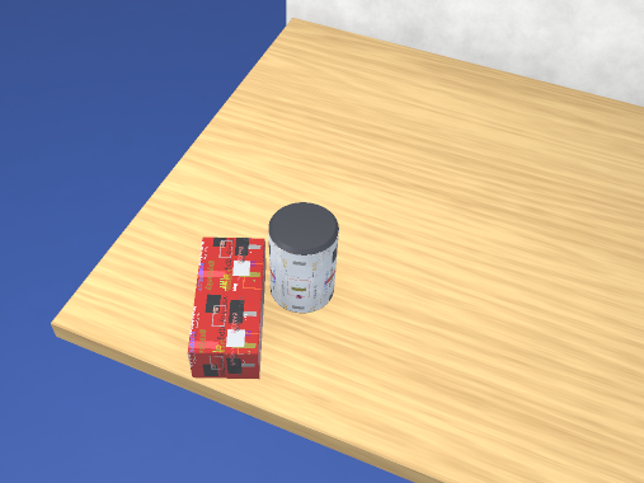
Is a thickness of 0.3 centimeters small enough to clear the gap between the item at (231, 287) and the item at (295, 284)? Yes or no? yes
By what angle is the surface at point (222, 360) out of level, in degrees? 90
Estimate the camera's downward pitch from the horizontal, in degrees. 49
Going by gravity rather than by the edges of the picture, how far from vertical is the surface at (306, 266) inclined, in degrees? 0
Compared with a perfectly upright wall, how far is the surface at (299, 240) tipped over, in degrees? 90
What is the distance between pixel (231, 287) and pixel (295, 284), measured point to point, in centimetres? 6.8
